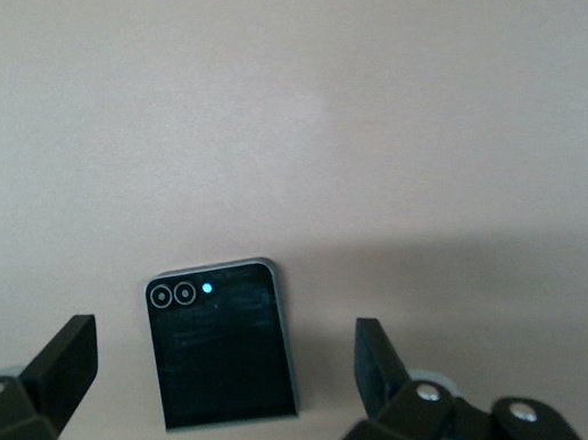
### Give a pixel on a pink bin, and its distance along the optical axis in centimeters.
No pink bin in this image.

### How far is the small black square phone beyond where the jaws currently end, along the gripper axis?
About 6.5cm.

